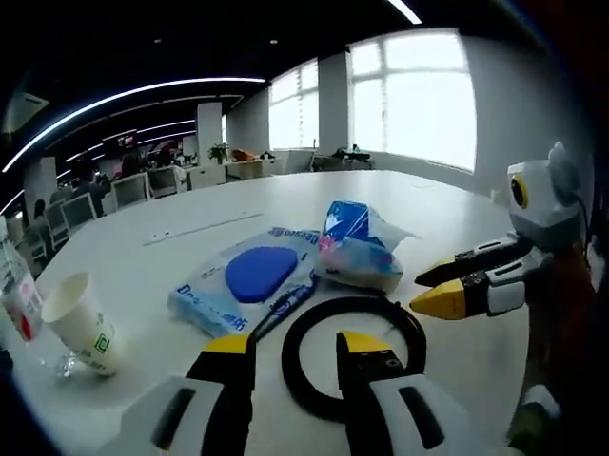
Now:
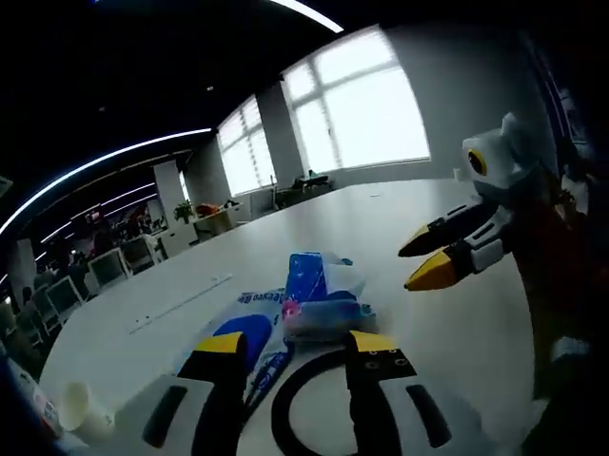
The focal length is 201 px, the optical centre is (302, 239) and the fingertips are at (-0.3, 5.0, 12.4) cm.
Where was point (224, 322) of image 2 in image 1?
[250, 248]
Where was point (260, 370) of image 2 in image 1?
[280, 297]
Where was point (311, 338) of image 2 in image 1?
[338, 278]
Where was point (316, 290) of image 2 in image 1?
[359, 231]
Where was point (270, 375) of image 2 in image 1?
[290, 304]
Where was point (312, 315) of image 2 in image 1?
[347, 254]
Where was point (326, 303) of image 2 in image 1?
[364, 245]
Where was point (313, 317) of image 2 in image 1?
[347, 256]
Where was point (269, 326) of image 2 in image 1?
[296, 260]
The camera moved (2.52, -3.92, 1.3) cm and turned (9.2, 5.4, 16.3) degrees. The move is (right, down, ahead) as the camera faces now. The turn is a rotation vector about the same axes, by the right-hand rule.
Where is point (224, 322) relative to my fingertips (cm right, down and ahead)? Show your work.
In image 1: (250, 248)
Lens distortion: too large to triangulate
Depth by eye ≈ 25.2 cm
Right of the camera ≈ -11.0 cm
Down from the camera ≈ 11.7 cm
From the fingertips = (right, down, depth) − fingertips = (-11.0, 11.7, 25.2) − (-0.3, 5.0, 12.4) = (-10.7, 6.7, 12.8) cm
Between the fingers? no
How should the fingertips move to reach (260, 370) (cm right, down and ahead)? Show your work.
In image 1: (280, 297)
Lens distortion: too large to triangulate
Depth by eye ≈ 17.5 cm
Right of the camera ≈ -4.4 cm
Down from the camera ≈ 13.7 cm
From the fingertips = (right, down, depth) − fingertips = (-4.4, 13.7, 17.5) − (-0.3, 5.0, 12.4) = (-4.1, 8.7, 5.1) cm
Between the fingers? no
